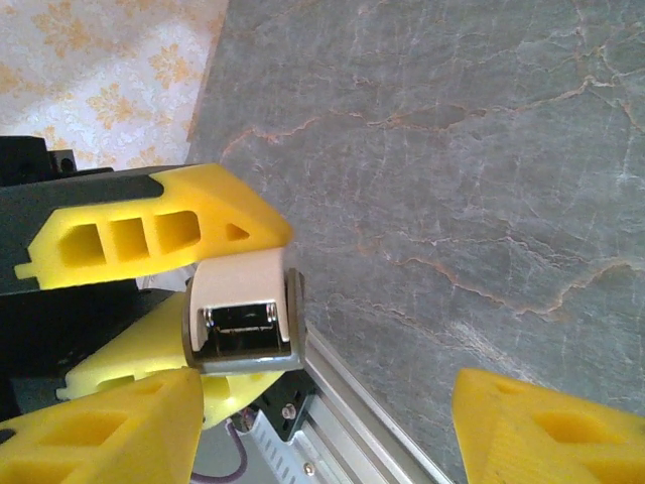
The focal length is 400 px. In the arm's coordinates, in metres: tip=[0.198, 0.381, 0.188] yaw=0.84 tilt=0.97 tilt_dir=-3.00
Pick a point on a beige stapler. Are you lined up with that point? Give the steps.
Beige stapler: at (242, 323)
Where the gripper would land if lowered vertically: (567, 327)
Offset right in the image ≈ -0.013 m
Offset up in the image ≈ 0.015 m
Image right, in the arm's axes = (cos(yaw), sin(yaw)) = (cos(0.84), sin(0.84)) = (0.667, 0.745)
Image up, in the arm's axes = (-sin(yaw), cos(yaw)) = (-0.745, 0.667)
Move = offset right × image right + offset up × image up = -0.013 × (0.667, 0.745) + 0.015 × (-0.745, 0.667) = (-0.020, 0.000) m
New position = tip + move = (0.198, 0.381) + (-0.020, 0.000) = (0.178, 0.381) m
Length of the move = √((-0.020)² + 0.000²) = 0.02000 m
Lined up (within 0.02 m)? 0.02000 ≥ 0.02, so no
